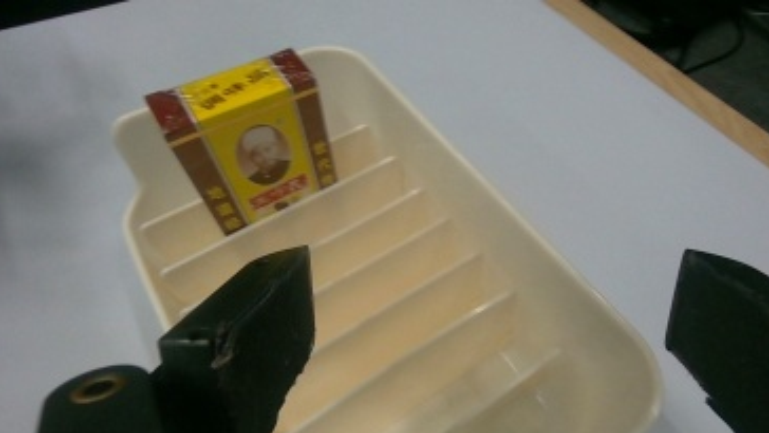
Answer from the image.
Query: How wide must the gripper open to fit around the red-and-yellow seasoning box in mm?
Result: ~57 millimetres
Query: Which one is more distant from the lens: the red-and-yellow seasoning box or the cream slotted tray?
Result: The cream slotted tray
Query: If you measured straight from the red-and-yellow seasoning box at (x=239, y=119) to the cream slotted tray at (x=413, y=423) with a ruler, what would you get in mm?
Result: ~157 millimetres
